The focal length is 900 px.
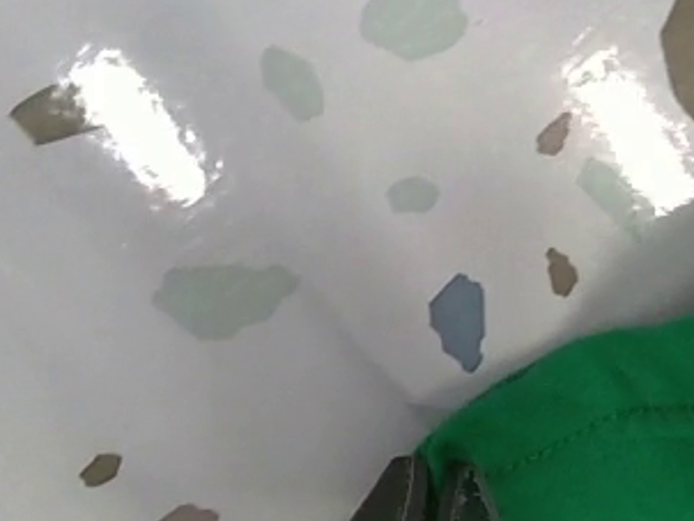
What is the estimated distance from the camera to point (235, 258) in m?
0.142

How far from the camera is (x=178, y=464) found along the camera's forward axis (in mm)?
150

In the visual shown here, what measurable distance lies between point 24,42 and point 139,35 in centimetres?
1.6

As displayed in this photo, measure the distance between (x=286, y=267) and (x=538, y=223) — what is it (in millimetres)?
40

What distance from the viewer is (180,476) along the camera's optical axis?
15.1cm

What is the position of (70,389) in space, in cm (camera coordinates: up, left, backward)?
(-2.1, 4.3, -14.8)

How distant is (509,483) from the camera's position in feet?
0.481

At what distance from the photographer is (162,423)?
14.9cm

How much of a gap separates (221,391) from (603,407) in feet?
0.204

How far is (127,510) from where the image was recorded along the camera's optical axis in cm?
15.3

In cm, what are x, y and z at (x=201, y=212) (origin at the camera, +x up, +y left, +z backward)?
(0.7, 2.1, -14.1)

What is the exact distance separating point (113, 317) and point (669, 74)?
93mm

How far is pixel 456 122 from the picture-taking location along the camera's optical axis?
0.446 feet

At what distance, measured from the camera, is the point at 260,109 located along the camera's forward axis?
137 millimetres

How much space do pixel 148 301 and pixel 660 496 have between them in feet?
0.296

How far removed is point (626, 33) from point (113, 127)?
0.252 ft

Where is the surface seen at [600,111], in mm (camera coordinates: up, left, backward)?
(23, -38, -134)

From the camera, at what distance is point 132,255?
143 millimetres
